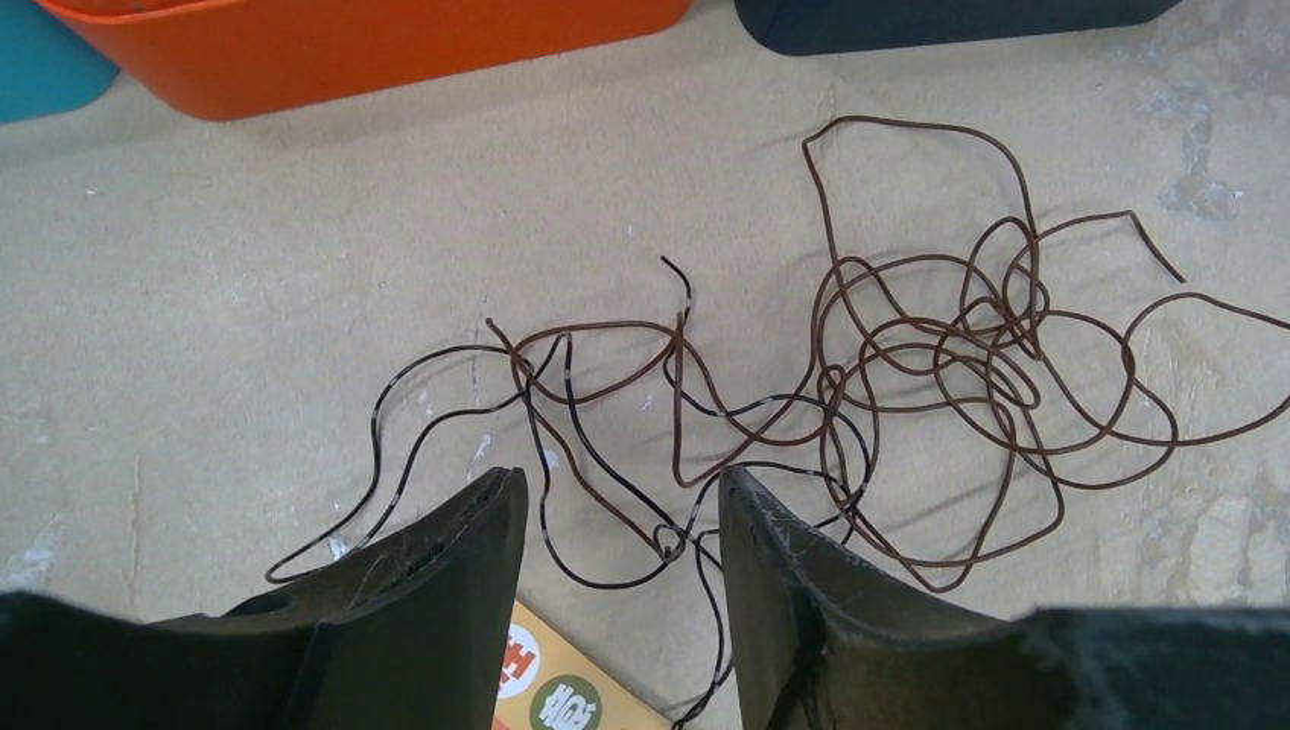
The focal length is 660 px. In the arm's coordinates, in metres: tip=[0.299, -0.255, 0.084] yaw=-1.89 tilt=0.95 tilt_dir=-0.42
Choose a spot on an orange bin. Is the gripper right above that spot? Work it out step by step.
Orange bin: pixel (235, 60)
Going straight down, the gripper lands at: (602, 471)
Error right in the picture: about -0.106 m
Error up in the picture: about 0.114 m
Picture right, in the arm's axes = (cos(yaw), sin(yaw)) = (cos(-1.89), sin(-1.89)) = (-0.314, -0.949)
Picture up, in the arm's axes = (-sin(yaw), cos(yaw)) = (0.949, -0.314)
Move = error right * picture right + error up * picture up = -0.106 * (-0.314, -0.949) + 0.114 * (0.949, -0.314) = (0.141, 0.065) m
Target = tip + move = (0.299, -0.255) + (0.141, 0.065) = (0.440, -0.190) m
Length of the move = sqrt(0.141^2 + 0.065^2) = 0.155 m
Lined up (within 0.02 m)? 0.155 >= 0.02, so no
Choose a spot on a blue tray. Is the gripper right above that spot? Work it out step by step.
Blue tray: pixel (55, 75)
Going straight down, the gripper lands at: (602, 471)
Error right in the picture: about -0.161 m
Error up in the picture: about 0.114 m
Picture right, in the arm's axes = (cos(yaw), sin(yaw)) = (cos(-1.89), sin(-1.89)) = (-0.314, -0.949)
Picture up, in the arm's axes = (-sin(yaw), cos(yaw)) = (0.949, -0.314)
Move = error right * picture right + error up * picture up = -0.161 * (-0.314, -0.949) + 0.114 * (0.949, -0.314) = (0.159, 0.117) m
Target = tip + move = (0.299, -0.255) + (0.159, 0.117) = (0.458, -0.138) m
Length of the move = sqrt(0.159^2 + 0.117^2) = 0.197 m
Lined up (within 0.02 m)? 0.197 >= 0.02, so no
